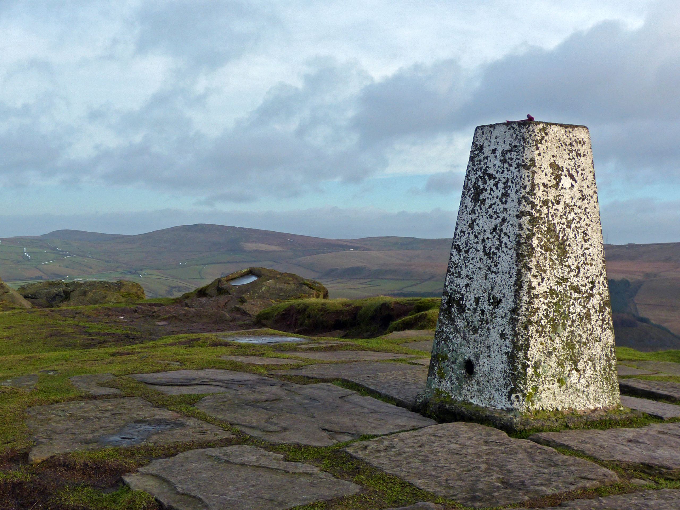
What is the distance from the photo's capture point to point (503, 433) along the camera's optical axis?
397 centimetres

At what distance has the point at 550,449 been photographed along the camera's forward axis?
143 inches

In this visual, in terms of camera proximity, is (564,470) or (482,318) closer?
(564,470)

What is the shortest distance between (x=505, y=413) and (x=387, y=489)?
5.16 ft

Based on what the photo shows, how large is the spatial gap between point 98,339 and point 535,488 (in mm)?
12990

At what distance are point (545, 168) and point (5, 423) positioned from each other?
4810 millimetres

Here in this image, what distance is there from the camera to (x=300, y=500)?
284 cm

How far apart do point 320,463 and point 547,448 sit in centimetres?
158

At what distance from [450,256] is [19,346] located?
11.6 meters

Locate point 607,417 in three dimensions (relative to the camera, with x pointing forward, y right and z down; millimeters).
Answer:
(4457, 2259, 1371)

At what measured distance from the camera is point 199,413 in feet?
14.7

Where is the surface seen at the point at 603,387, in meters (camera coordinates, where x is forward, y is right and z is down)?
(4.58, 2.29, 1.15)

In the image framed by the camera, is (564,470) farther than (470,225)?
No

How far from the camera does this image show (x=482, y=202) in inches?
182

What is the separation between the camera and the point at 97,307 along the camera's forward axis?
2106 centimetres

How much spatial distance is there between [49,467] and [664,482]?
3753mm

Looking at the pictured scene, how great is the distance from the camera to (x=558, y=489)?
300 centimetres

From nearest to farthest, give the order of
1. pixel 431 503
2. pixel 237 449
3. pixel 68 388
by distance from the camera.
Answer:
pixel 431 503
pixel 237 449
pixel 68 388

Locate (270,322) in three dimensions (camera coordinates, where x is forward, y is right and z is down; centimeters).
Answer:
(1958, -259, 252)

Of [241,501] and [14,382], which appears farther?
[14,382]

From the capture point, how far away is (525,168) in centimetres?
443

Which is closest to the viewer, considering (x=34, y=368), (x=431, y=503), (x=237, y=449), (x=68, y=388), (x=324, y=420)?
(x=431, y=503)

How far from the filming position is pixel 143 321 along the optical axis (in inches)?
719
